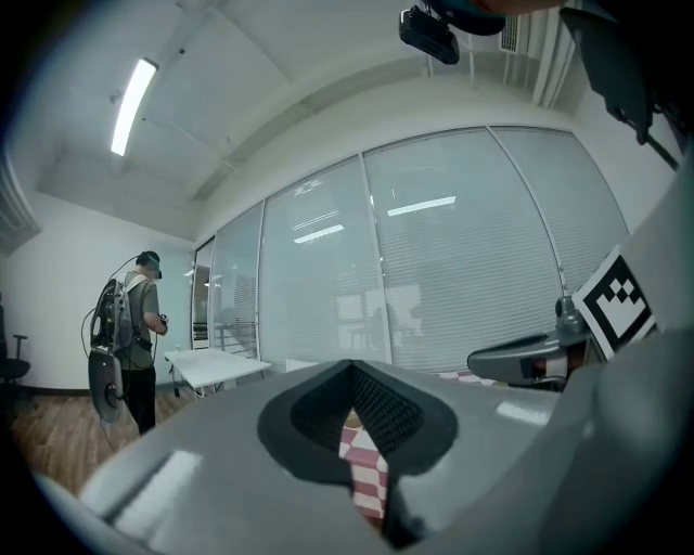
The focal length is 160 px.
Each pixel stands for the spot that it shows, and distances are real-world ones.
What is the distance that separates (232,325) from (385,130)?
2157 millimetres

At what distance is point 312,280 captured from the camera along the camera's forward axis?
1.06m

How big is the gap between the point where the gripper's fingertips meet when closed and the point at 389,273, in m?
0.81

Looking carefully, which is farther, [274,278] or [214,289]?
[214,289]

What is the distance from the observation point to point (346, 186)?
1080 mm

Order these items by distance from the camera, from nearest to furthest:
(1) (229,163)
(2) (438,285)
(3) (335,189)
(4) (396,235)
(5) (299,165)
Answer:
(2) (438,285)
(4) (396,235)
(3) (335,189)
(5) (299,165)
(1) (229,163)

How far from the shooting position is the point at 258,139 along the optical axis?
160.5cm

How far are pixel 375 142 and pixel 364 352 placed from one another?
4.864 ft

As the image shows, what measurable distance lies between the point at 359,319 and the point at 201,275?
251.8cm

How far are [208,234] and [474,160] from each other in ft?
9.89

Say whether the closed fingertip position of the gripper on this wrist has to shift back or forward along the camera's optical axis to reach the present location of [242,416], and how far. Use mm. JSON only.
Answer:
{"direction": "back", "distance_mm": 66}

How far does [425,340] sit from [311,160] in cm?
163.1

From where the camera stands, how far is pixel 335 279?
1.00 metres

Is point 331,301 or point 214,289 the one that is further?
point 214,289

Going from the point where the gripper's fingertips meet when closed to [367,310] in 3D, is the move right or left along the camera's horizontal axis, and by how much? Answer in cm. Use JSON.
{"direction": "right", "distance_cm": 9.7}

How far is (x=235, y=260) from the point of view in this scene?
1.45 meters

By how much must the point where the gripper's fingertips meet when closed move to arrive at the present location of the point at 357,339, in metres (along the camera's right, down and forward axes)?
(0.043, 0.292, 0.775)

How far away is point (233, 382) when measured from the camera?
825 millimetres

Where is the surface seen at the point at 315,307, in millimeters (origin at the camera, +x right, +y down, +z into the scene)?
(-210, 183, 1017)

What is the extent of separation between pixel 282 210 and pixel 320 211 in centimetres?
41.1

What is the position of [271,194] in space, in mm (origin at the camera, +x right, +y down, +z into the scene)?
(-731, -806, 1381)

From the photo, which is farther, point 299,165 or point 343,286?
point 299,165

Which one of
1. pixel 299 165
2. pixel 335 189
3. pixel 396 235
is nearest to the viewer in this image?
pixel 396 235

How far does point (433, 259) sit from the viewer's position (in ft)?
2.63

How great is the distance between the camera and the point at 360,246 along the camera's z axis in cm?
96.6

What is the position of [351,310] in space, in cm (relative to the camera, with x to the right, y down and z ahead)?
(2.1, 18.4, 92.5)

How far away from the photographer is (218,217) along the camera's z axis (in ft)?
6.02
